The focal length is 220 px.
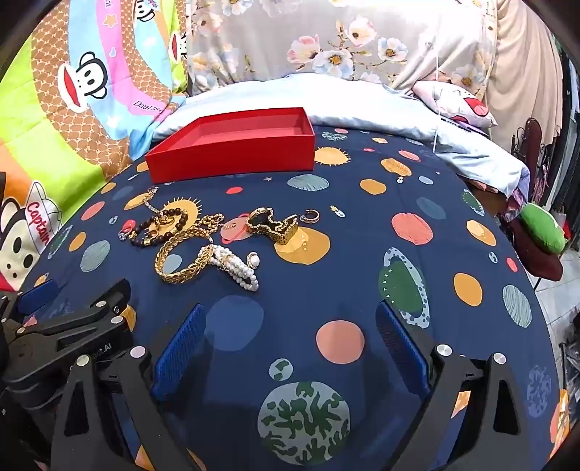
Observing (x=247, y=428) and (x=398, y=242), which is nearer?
(x=247, y=428)

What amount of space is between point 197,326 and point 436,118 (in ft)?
3.117

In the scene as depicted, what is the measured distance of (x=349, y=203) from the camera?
23.4cm

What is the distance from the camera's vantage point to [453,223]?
0.213 m

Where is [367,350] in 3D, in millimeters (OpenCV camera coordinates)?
(47, 66, 123)

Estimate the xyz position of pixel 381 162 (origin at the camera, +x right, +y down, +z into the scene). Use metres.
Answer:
(0.144, -0.130, 0.321)

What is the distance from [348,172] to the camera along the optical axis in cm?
28.9

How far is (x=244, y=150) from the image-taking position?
261 mm

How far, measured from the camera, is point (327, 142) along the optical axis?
379 millimetres

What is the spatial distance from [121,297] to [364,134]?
1.646ft

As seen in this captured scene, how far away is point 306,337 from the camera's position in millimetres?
132

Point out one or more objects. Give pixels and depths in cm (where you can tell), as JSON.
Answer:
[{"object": "gold bangle", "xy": [181, 261]}, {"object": "empty red box", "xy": [232, 152], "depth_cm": 26.2}, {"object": "small hoop ring", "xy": [311, 216]}, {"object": "gold watch", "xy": [276, 225], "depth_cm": 19.8}, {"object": "dark bead bracelet", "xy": [160, 228]}, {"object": "pearl bracelet", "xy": [236, 268]}]

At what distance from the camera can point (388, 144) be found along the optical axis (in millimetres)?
397

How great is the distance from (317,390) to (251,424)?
0.141 ft

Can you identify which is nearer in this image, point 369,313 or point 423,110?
point 369,313

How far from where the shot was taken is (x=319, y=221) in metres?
0.213

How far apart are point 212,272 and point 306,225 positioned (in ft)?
0.312
